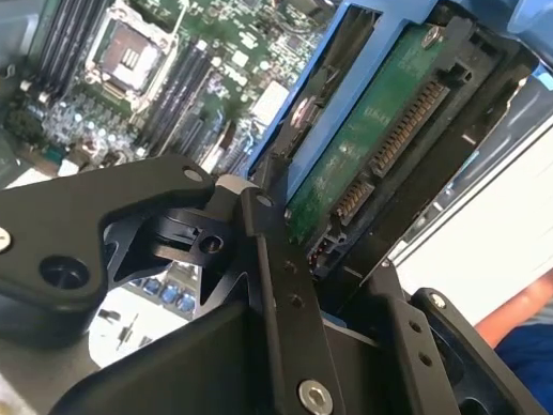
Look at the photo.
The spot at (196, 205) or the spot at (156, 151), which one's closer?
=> The spot at (196, 205), by the look of it.
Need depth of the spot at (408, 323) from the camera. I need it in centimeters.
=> 9.6 centimeters from the camera.
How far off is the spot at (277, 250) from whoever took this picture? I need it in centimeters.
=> 9.6 centimeters or so.
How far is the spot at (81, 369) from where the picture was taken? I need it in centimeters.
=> Roughly 6.7 centimeters from the viewpoint.
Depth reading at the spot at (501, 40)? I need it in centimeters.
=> The spot at (501, 40) sits about 8.8 centimeters away.
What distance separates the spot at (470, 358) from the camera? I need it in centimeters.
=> Its depth is about 10.3 centimeters.
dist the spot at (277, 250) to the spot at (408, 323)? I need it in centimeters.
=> approx 3.4 centimeters
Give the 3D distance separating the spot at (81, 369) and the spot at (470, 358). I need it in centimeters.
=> approx 8.7 centimeters
